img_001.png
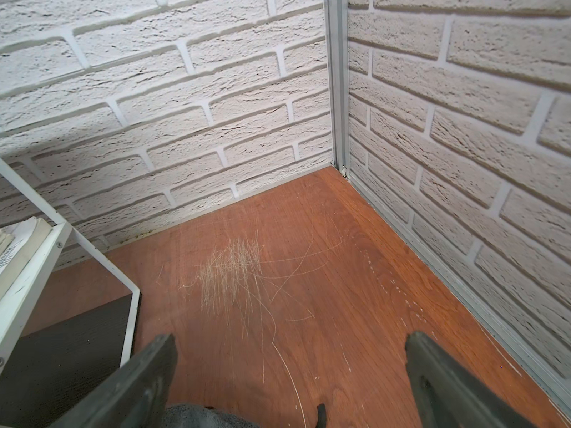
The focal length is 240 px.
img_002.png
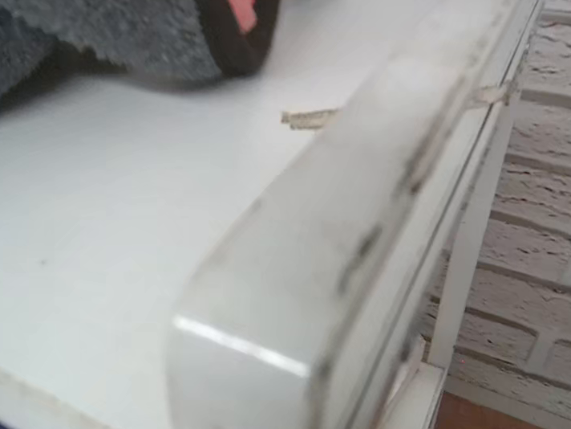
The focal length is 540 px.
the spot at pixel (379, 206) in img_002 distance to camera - 56 mm
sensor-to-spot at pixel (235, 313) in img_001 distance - 380 mm
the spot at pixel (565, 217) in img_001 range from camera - 215 mm
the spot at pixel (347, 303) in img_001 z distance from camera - 351 mm
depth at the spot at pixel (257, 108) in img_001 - 498 mm
